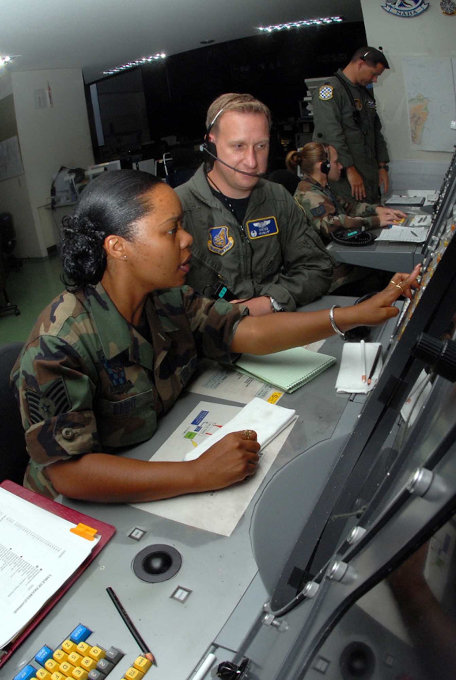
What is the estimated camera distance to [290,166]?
2803 millimetres

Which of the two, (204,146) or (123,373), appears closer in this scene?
(123,373)

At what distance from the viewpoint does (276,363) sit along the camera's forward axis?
1.32m

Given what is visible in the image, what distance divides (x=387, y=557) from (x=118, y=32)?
173 inches

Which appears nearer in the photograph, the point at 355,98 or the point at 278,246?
the point at 278,246

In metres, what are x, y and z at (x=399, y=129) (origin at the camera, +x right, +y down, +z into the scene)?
(1.36, -1.67, 3.70)

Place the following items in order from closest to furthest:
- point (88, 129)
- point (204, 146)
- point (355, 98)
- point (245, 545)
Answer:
point (245, 545), point (204, 146), point (355, 98), point (88, 129)

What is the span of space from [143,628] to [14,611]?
21 cm

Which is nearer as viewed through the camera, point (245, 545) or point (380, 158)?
point (245, 545)

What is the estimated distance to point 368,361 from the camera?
126cm

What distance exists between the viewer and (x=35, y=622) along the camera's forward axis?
0.73 meters

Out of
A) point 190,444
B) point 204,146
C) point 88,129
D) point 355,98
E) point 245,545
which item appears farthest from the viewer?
point 88,129

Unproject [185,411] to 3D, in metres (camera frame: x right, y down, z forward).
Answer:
(-0.11, 0.18, 1.19)

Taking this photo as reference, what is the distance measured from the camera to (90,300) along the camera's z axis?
1.04 metres

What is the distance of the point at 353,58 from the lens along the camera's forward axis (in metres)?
3.08

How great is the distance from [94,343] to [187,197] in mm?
841

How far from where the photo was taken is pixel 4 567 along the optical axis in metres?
0.80

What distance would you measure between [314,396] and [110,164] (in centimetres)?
321

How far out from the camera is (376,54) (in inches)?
115

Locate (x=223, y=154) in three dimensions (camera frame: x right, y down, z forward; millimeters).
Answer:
(-16, -636, 1603)

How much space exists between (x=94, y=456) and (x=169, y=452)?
0.18 meters

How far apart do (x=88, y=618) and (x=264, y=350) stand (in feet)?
2.52

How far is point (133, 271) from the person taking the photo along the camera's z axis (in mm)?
1047
